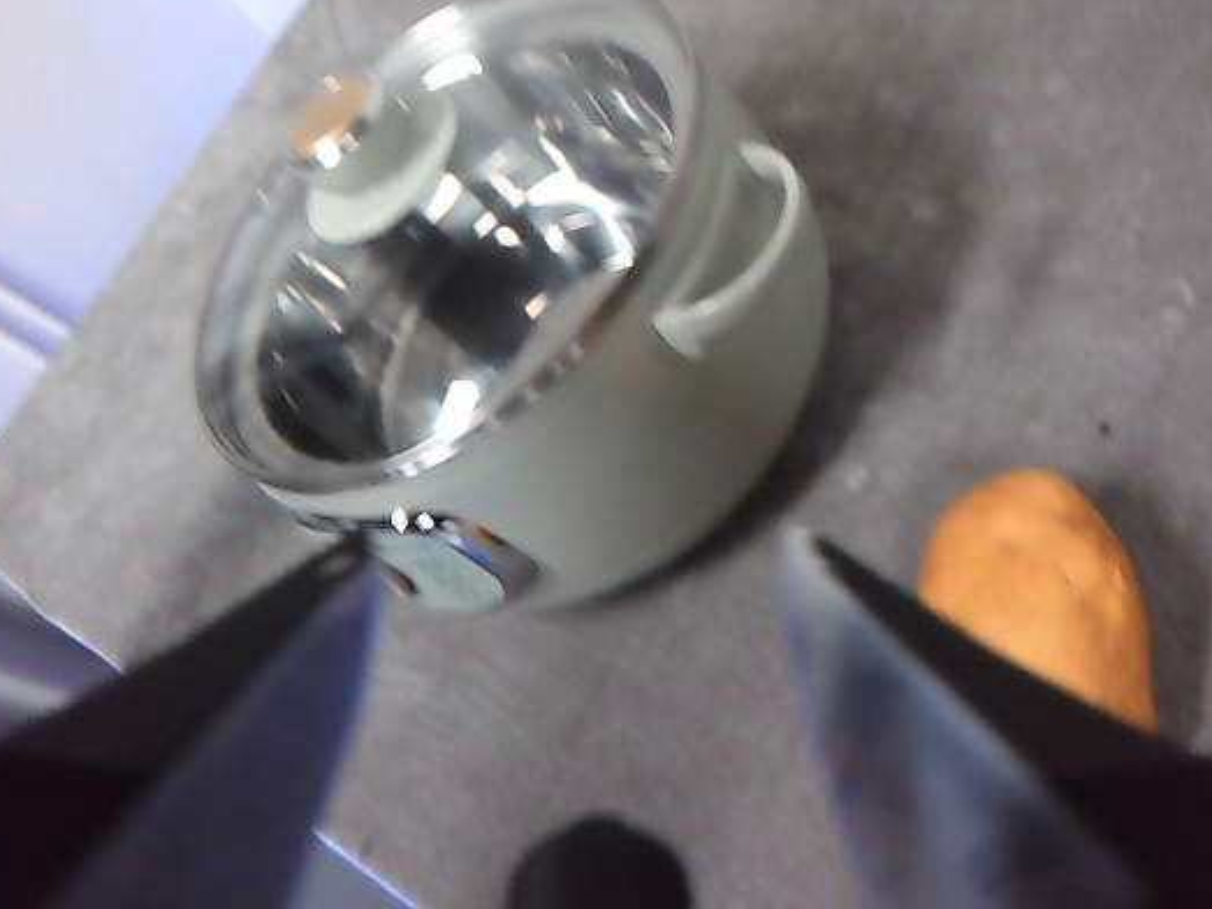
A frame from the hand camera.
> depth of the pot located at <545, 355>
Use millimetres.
The depth is 328 mm.
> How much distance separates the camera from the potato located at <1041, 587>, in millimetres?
Somewhere near 293 mm.
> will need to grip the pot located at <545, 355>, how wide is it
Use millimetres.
About 215 mm.
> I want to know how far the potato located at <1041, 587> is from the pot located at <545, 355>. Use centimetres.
roughly 16 cm
